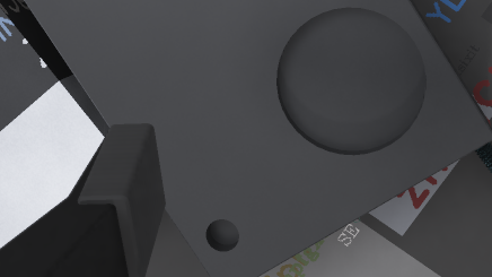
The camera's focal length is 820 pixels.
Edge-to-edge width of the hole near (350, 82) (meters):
0.046
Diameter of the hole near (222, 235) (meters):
0.011
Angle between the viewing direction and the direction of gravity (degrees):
18
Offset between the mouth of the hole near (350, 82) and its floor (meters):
0.005
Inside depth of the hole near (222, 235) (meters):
0.006
